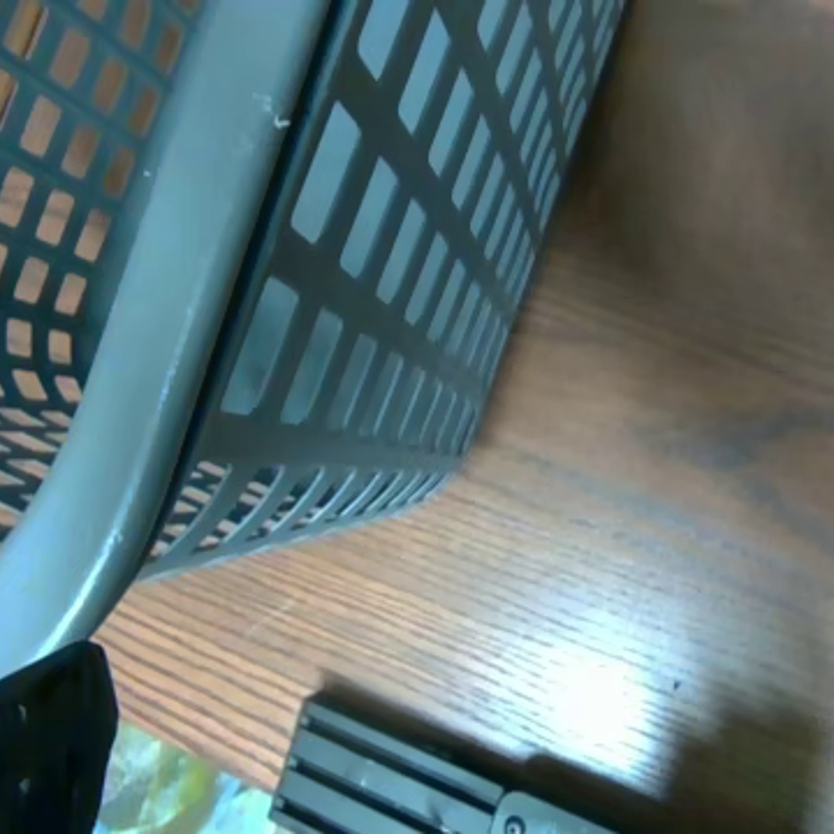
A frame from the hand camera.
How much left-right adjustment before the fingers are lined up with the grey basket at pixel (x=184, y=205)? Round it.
Left 4 centimeters
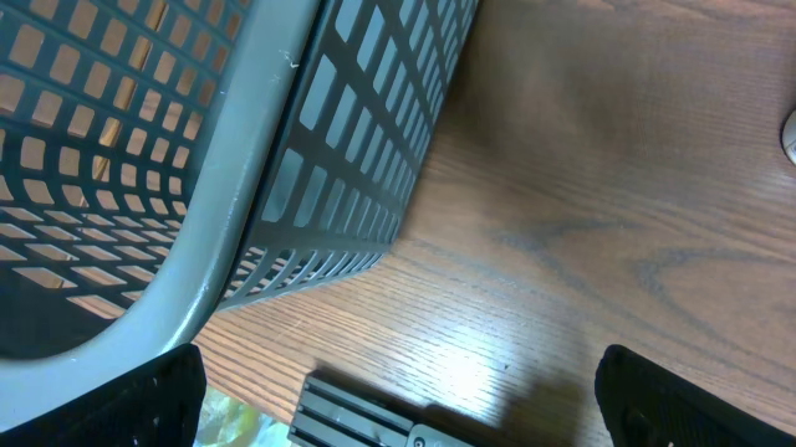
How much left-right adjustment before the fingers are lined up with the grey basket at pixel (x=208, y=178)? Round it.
Left 5 centimeters
